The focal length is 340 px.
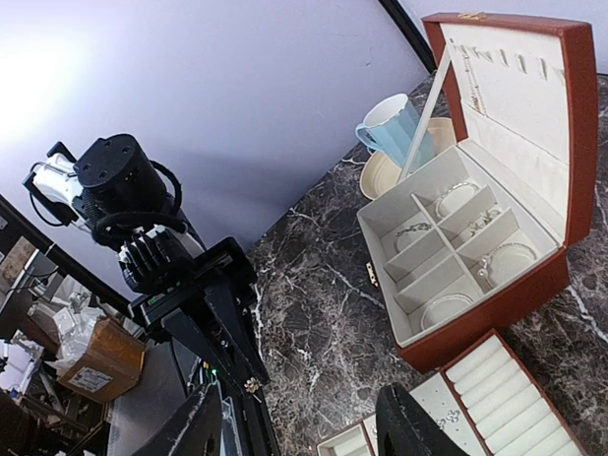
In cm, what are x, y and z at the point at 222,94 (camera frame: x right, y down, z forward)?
(-17.6, -29.2, 68.3)

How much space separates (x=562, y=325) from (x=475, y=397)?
102 mm

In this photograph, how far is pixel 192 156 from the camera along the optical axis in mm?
711

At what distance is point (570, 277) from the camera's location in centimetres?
25.1

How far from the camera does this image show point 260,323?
54.7 centimetres

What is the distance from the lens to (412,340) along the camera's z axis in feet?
0.889

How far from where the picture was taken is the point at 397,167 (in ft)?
1.869

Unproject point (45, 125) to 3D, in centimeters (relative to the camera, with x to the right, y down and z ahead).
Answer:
(-57.0, -22.8, 57.1)

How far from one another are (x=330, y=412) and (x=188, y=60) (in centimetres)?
69.3

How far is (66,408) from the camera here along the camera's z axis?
98.06 inches

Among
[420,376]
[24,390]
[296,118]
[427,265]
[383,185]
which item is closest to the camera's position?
[420,376]

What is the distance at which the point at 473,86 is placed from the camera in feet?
1.040

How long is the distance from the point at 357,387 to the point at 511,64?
35.4 centimetres

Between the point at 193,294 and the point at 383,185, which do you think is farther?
the point at 383,185

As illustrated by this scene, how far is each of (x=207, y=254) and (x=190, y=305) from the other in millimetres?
41

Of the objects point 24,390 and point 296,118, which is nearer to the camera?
point 296,118

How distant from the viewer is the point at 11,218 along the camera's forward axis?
23.32 inches

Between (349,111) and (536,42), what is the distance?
629mm

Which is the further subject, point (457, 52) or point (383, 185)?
point (383, 185)

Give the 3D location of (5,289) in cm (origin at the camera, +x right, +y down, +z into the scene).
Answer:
(-88.4, 18.1, 71.5)

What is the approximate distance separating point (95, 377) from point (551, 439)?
88.3 cm

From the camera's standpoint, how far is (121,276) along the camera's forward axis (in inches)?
29.93

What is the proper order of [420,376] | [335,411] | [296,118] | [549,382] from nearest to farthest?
[549,382], [420,376], [335,411], [296,118]
